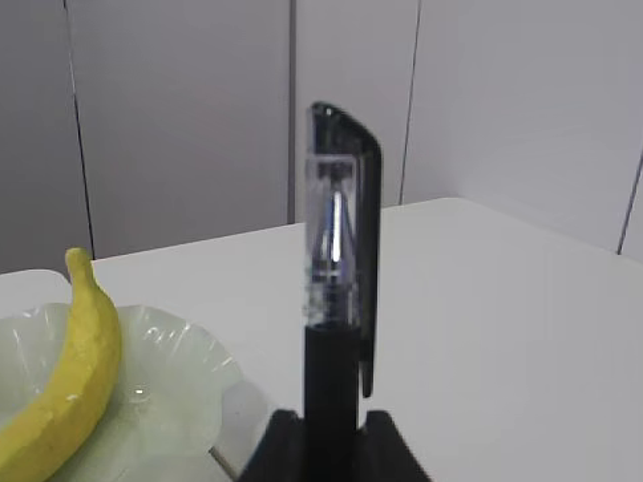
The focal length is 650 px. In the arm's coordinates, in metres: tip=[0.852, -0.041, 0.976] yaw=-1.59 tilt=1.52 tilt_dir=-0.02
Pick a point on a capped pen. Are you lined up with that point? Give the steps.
Capped pen: at (335, 333)
Going straight down, the gripper lands at: (327, 430)
Gap right in the image ≈ -0.001 m
Gap up in the image ≈ -0.006 m, ignoring height (the point only appears above the landing spot because of the viewpoint)
Image right, in the arm's axes = (cos(yaw), sin(yaw)) = (cos(-1.59), sin(-1.59)) = (-0.019, -1.000)
Image up, in the arm's axes = (-sin(yaw), cos(yaw)) = (1.000, -0.019)
Move = gap right * image right + gap up * image up = -0.001 * (-0.019, -1.000) + (-0.006) * (1.000, -0.019) = (-0.006, 0.001) m
Target = tip + move = (0.852, -0.041) + (-0.006, 0.001) = (0.846, -0.040) m
Length of the move = sqrt((-0.006)^2 + 0.001^2) = 0.006 m
Lined up (within 0.02 m)? 0.006 < 0.02, so yes
